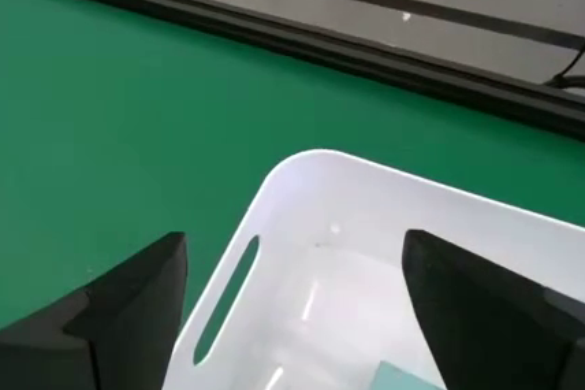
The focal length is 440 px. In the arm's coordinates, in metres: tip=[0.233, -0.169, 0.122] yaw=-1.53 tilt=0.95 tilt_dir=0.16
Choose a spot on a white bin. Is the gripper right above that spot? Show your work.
White bin: at (320, 322)
Where the gripper would land: (314, 350)
Offset right in the picture ≈ 0.005 m
Offset up in the picture ≈ 0.013 m
Picture right, in the arm's axes = (cos(yaw), sin(yaw)) = (cos(-1.53), sin(-1.53)) = (0.041, -0.999)
Picture up, in the arm's axes = (-sin(yaw), cos(yaw)) = (0.999, 0.041)
Move = offset right × picture right + offset up × picture up = 0.005 × (0.041, -0.999) + 0.013 × (0.999, 0.041) = (0.013, -0.004) m
New position = tip + move = (0.233, -0.169) + (0.013, -0.004) = (0.246, -0.173) m
Length of the move = √(0.013² + (-0.004)²) = 0.014 m
Lined up (within 0.02 m)? 0.014 < 0.02, so yes
